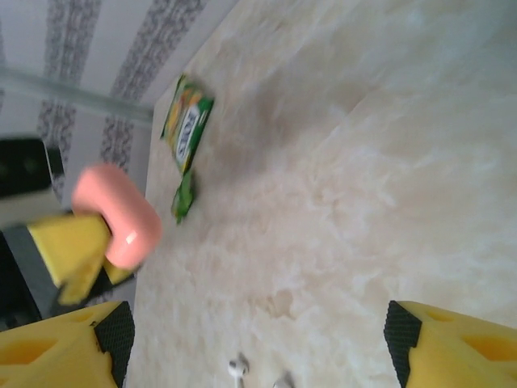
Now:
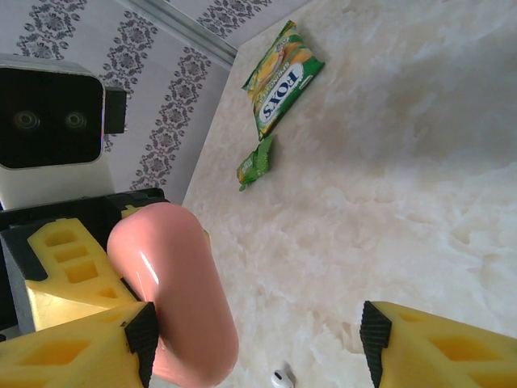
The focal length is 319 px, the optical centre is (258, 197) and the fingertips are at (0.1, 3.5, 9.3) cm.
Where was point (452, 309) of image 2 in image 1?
[325, 251]
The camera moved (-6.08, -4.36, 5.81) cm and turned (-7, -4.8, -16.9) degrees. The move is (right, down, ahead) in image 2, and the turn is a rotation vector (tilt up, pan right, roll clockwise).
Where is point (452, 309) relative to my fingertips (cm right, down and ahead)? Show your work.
Match in image 1: (325, 251)
Lens distortion: small
Without the rotation = (325, 251) rotated by (7, 4.8, 16.9) degrees = (339, 234)
Shift in x = 339 - 452 = -113 px
Pixels from centre = 339 - 258 = 81 px
Depth = (focal length × move right - pixels from centre × move ahead) / shift = (319 × (-6.08) - 81 × 5.81) / (-113) = (-1939.52 - 470.61) / (-113) = -2410.13 / (-113) = 21.3 cm
Right of the camera ≈ 13.1 cm
Down from the camera ≈ 7.6 cm
From the fingertips = (right, down, depth) - fingertips = (13.1, 7.6, 21.3) - (0.1, 3.5, 9.3) = (13.0, 4.1, 12.0) cm
Is that point where the fingertips would close? no
